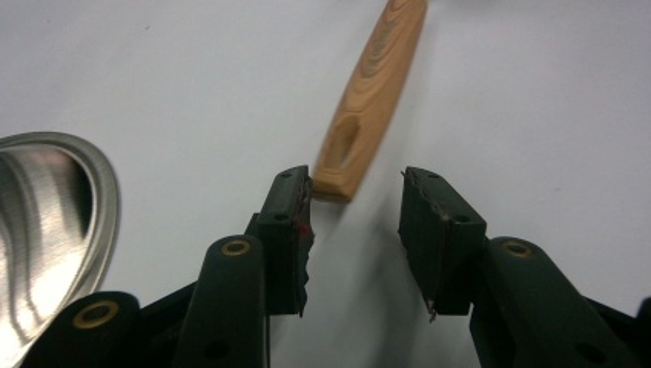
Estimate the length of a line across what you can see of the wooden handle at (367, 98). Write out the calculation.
True size ≈ 2.0 cm
Edges: (345, 89), (393, 109)
Apparent size = sqrt((393 - 345)^2 + (109 - 89)^2) = 52 px
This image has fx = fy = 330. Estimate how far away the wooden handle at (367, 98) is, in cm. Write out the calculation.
Depth = focal length * true size / apparent size = 330 * 2.0 / 52 = 12.7 cm
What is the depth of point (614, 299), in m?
0.09
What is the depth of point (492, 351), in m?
0.06
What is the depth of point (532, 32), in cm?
15.1
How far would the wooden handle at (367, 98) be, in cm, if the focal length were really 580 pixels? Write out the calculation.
Depth = focal length * true size / apparent size = 580 * 2.0 / 52 = 22.3 cm
